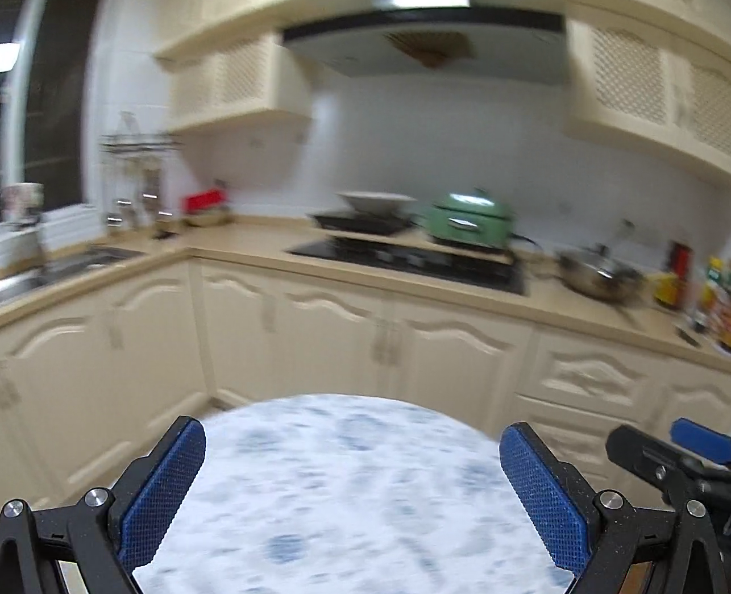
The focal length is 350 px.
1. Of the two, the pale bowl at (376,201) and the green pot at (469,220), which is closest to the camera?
green pot
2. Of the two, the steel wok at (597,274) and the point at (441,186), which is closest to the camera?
steel wok at (597,274)
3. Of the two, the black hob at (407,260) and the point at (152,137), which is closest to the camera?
black hob at (407,260)
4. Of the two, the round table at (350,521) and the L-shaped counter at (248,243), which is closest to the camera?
round table
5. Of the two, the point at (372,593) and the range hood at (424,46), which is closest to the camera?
point at (372,593)
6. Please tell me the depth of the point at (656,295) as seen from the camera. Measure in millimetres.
1031
